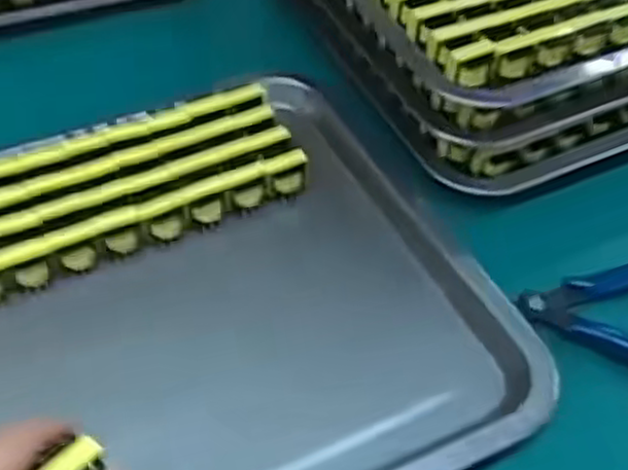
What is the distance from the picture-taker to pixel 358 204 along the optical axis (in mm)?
436

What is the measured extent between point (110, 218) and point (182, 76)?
0.23 m

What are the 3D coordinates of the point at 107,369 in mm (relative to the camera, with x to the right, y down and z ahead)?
(-108, 71, 389)

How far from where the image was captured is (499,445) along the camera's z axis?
1.102 ft

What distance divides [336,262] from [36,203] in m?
0.16

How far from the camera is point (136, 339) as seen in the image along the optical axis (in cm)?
39.6

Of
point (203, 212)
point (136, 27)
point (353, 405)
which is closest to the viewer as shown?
point (353, 405)

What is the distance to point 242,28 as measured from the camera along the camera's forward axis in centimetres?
58.8

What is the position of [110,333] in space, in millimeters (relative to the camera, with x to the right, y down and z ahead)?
(-108, 53, 394)

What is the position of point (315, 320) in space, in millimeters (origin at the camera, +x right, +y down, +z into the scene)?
(0, 46, 405)

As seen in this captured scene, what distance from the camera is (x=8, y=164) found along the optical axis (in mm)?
412

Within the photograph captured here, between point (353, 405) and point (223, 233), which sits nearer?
point (353, 405)

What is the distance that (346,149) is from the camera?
0.45m

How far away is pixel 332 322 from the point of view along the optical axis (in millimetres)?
402

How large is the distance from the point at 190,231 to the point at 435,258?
0.13 meters

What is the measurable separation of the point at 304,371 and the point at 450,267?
92mm

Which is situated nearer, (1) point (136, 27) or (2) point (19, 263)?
(2) point (19, 263)

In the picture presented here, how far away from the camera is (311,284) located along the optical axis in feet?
1.35

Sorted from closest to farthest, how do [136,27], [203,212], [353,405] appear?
[353,405], [203,212], [136,27]

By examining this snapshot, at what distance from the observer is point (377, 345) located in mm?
389

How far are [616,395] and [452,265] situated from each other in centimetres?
10.0

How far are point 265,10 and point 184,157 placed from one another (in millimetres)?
201
